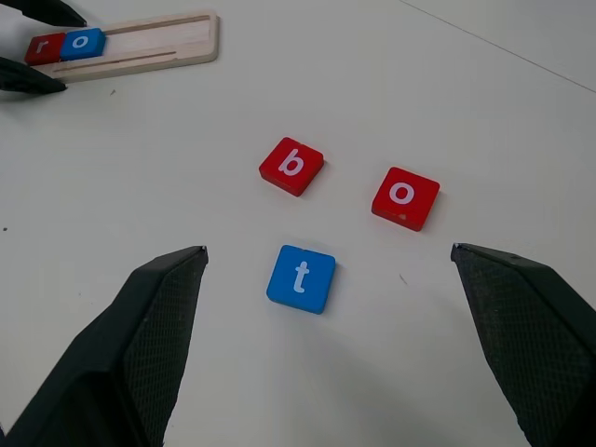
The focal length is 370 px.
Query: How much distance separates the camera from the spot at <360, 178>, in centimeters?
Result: Roughly 21.8cm
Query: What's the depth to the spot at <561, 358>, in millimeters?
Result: Roughly 62mm
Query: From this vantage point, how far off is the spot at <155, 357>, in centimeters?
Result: Roughly 6.7cm
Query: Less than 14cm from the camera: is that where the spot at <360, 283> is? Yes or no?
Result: No
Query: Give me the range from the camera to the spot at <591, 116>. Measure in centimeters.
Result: Roughly 22.0cm
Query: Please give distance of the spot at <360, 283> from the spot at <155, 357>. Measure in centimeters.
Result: Roughly 13.8cm
